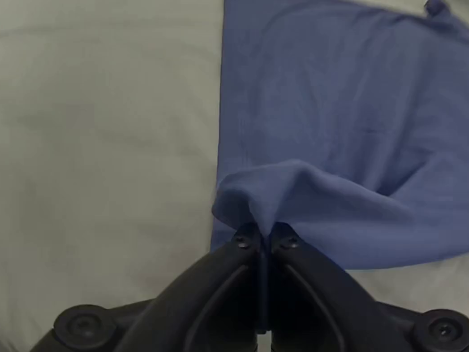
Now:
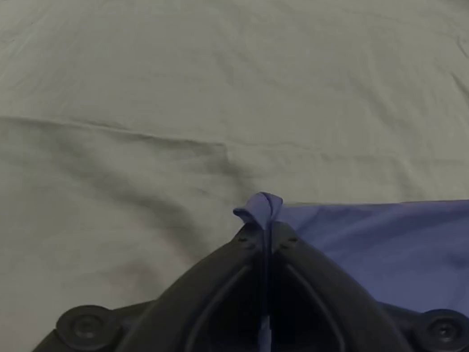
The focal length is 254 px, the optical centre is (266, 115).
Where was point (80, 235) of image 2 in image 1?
[150, 56]
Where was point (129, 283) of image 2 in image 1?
[180, 72]
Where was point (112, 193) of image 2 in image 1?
[172, 39]
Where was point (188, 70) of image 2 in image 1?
out of view
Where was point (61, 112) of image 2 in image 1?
[134, 15]
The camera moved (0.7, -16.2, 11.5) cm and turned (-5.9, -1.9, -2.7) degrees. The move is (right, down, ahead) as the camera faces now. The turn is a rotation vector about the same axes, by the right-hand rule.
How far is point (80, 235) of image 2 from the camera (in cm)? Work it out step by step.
Same point in image 1: (150, 56)
Lens distortion: too large to triangulate
Depth: about 11.7 cm
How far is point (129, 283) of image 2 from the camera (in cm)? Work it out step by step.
Same point in image 1: (180, 72)
Lens distortion: too large to triangulate
Depth: about 11.0 cm
